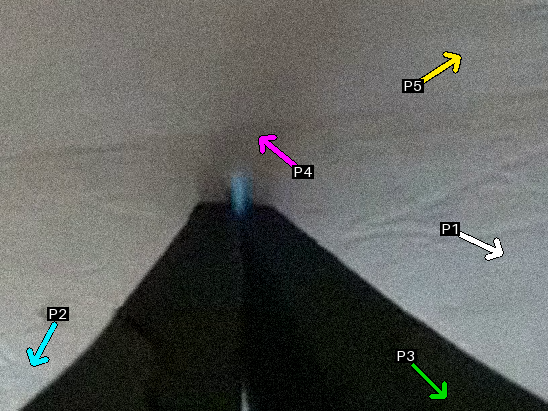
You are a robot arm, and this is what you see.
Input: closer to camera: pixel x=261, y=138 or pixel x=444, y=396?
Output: pixel x=444, y=396
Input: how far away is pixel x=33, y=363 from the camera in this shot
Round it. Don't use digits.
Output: twelve centimetres
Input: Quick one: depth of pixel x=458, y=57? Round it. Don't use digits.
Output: nine centimetres
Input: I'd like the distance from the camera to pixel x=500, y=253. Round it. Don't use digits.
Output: eleven centimetres
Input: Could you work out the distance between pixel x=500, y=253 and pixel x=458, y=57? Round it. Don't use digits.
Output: three centimetres
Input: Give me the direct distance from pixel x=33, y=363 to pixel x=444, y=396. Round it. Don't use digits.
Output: seven centimetres
